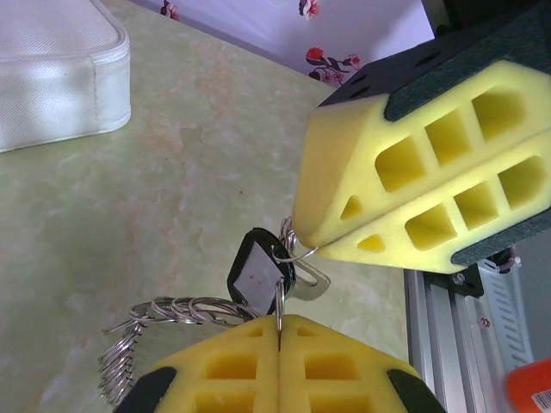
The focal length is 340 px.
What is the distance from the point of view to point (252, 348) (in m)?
0.072

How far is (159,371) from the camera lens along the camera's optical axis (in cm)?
6.4

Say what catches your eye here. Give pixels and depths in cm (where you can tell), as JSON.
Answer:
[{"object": "table", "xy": [129, 215], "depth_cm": 31.1}, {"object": "keyring", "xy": [176, 310]}, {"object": "black-headed key", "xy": [256, 274]}]

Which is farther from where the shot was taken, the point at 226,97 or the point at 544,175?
the point at 226,97

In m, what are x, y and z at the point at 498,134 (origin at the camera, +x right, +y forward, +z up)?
(0.050, 0.075, 0.016)

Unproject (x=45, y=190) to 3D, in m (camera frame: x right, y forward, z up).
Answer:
(-0.206, 0.300, 0.014)

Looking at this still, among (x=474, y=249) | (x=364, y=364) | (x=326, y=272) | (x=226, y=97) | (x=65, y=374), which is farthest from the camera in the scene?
(x=226, y=97)

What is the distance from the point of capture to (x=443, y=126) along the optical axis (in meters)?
0.078

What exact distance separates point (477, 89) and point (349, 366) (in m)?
0.064

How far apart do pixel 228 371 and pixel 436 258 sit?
58 mm

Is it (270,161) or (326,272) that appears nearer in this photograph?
(326,272)

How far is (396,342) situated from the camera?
31.0cm

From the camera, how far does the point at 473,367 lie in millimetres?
318

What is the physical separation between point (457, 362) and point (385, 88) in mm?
333

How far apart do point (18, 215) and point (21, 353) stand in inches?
4.58

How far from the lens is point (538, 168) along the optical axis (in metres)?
0.079

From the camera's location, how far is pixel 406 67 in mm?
81

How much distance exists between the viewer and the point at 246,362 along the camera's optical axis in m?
0.072
